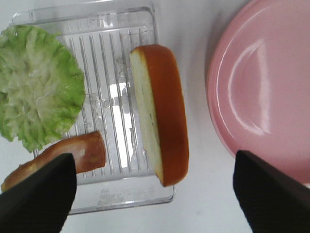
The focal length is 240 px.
Operator: The lettuce at (36, 106): left or right of the hand?
Robot: Left
Operator: After a 300 millimeters push forward along its pointing axis, is the end effector still shy of the lettuce at (36, 106)?
Robot: No
Operator: Robot self-check: advance 60 millimeters in gripper direction; still short of the bacon at (78, 154)?
Robot: Yes
Operator: how much do we shift the wrist sideways to center the fingers on the bacon at (78, 154)
Robot: Left 86 millimeters
